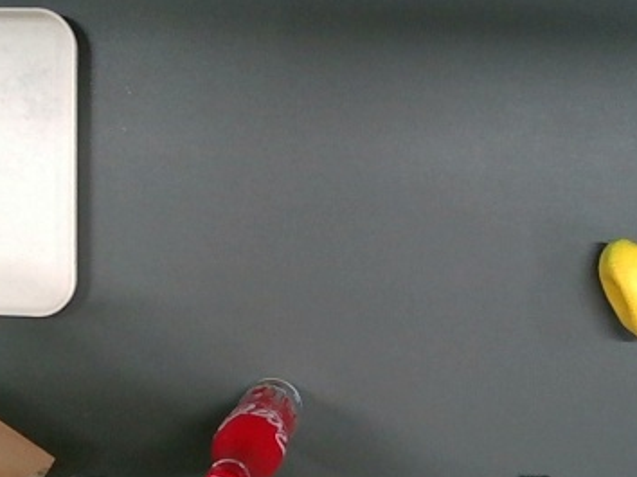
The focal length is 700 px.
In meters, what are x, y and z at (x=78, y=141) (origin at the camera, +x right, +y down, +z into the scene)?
(-0.211, -0.086, 0.622)

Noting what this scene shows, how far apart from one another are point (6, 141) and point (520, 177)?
1.489 feet

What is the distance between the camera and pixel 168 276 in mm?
621

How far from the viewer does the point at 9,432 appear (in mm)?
473

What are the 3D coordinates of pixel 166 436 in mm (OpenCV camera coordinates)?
(-137, 179, 629)

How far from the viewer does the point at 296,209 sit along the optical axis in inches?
23.91

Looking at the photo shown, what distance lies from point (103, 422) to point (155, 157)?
0.801ft

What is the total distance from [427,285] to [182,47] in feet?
0.971

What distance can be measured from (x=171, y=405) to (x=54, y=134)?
26.3cm

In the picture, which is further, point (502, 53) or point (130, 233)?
point (130, 233)

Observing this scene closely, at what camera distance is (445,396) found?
0.603 metres

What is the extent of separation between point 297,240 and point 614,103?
0.294 metres

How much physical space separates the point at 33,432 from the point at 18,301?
0.400 feet

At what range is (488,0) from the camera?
583 millimetres

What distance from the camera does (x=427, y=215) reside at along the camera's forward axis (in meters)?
0.597

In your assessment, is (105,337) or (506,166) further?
(105,337)

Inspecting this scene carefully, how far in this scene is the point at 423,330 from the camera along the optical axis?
0.602m

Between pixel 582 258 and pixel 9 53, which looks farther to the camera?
pixel 9 53

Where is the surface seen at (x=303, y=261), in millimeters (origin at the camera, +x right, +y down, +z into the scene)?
(-13, 21, 609)

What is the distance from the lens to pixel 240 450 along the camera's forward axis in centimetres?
47.3

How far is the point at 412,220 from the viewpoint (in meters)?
0.598
